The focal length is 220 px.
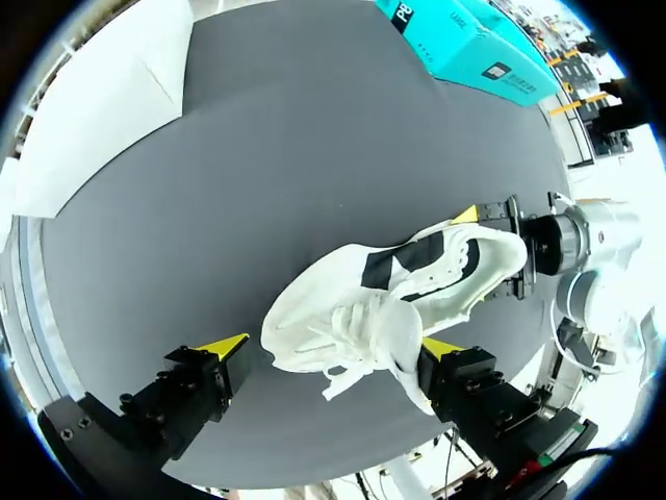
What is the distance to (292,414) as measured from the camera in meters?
0.248

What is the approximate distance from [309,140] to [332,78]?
112 millimetres

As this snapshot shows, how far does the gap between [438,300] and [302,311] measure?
154 millimetres

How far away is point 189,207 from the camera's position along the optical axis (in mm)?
214

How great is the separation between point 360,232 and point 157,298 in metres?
0.268

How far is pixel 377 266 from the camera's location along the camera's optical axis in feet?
0.655

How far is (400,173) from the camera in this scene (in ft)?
0.838

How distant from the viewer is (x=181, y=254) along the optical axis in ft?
0.705

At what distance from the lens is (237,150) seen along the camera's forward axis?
0.723ft

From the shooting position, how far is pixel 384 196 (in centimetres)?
25.3

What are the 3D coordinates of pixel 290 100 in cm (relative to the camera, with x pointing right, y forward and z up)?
(-5.1, 22.6, 19.6)

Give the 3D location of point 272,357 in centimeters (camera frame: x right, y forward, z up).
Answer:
(-7.2, 24.0, -12.4)

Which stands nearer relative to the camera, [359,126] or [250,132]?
[250,132]

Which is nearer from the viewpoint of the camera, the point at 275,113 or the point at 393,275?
the point at 393,275

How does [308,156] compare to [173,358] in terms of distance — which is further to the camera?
[308,156]

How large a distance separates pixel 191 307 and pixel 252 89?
0.949 ft

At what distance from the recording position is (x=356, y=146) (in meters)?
0.244

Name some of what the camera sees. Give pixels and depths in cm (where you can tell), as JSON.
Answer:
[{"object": "teal shoebox", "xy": [467, 47]}, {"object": "dark tabletop", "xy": [198, 220], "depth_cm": 21.7}, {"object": "lifted tongue", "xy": [404, 352]}, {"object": "white box", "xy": [94, 116]}, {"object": "white shoe", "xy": [410, 286], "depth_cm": 16.8}]
